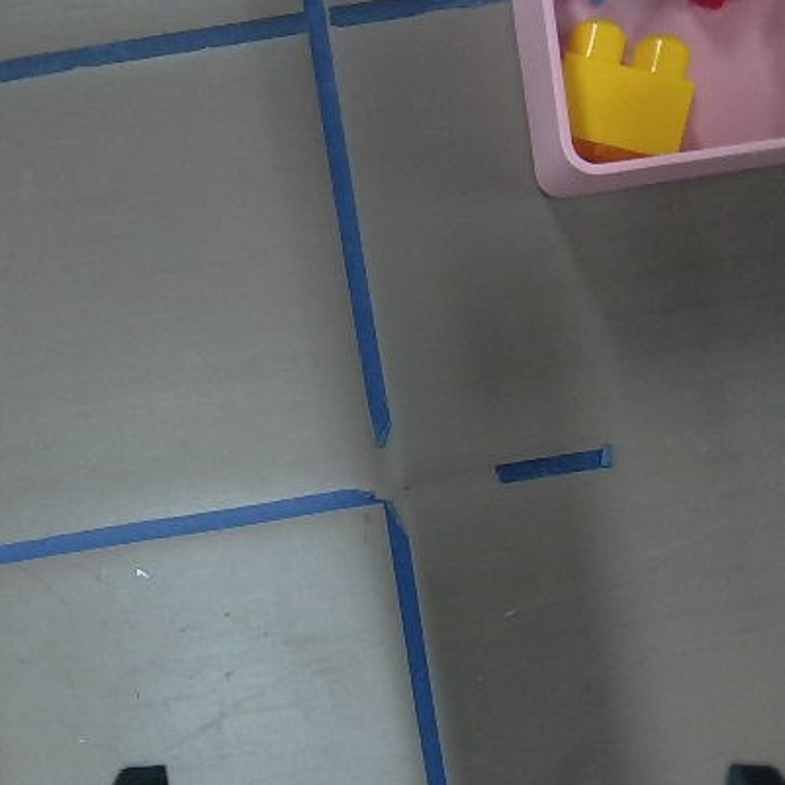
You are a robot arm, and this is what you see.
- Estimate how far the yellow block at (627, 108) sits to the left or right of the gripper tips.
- 0.099 m right, approximately.
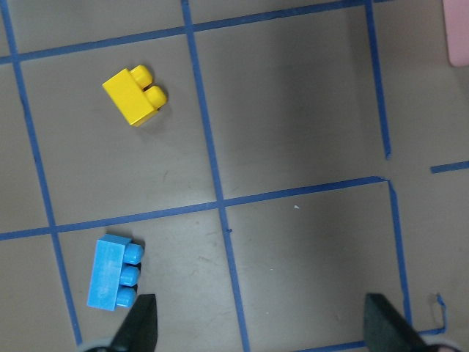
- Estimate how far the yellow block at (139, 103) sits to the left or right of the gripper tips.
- 0.138 m left, approximately.
